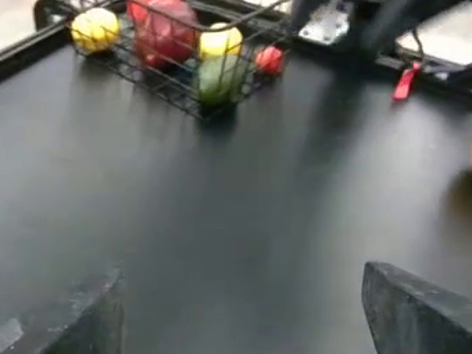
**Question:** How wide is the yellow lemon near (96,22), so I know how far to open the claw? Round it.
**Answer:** Around 0.06 meters, I'd say.

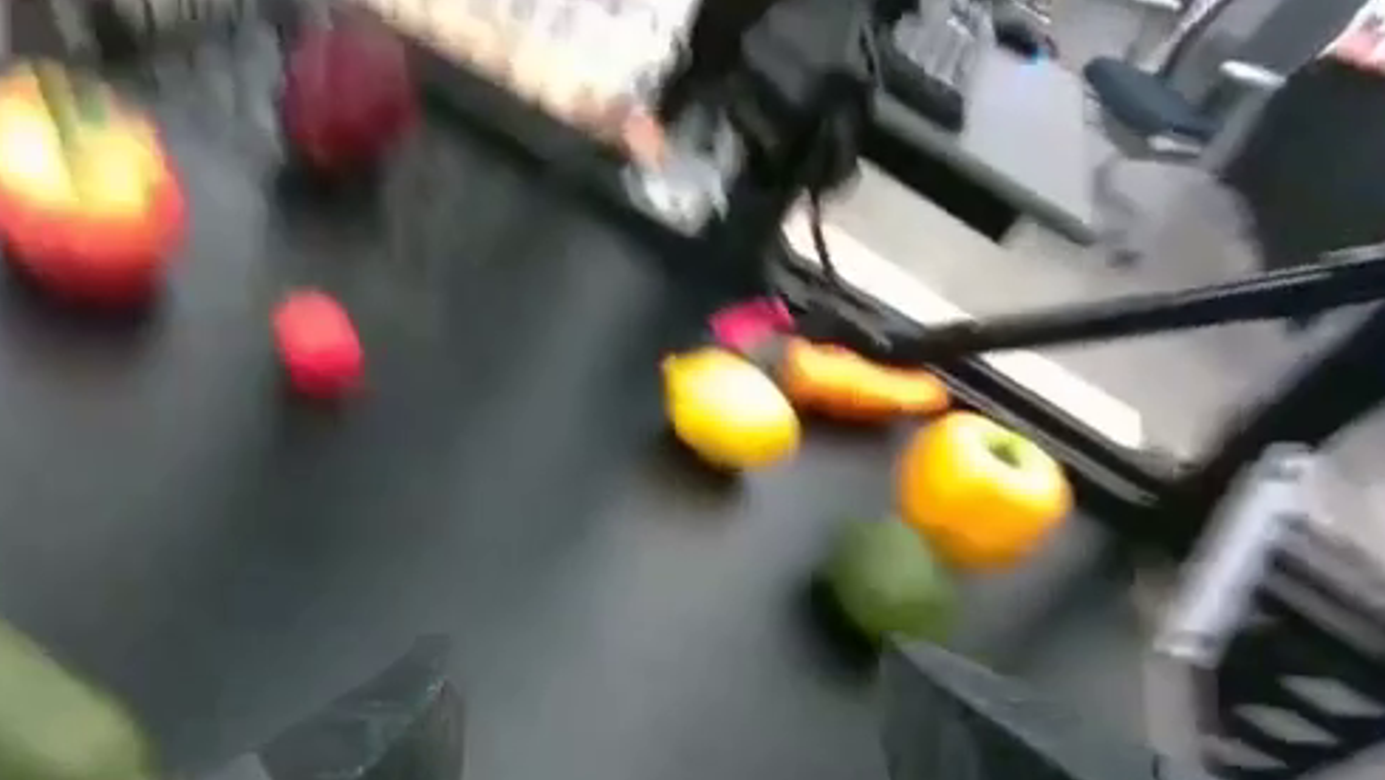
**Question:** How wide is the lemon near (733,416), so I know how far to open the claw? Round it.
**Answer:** Around 0.06 meters, I'd say.

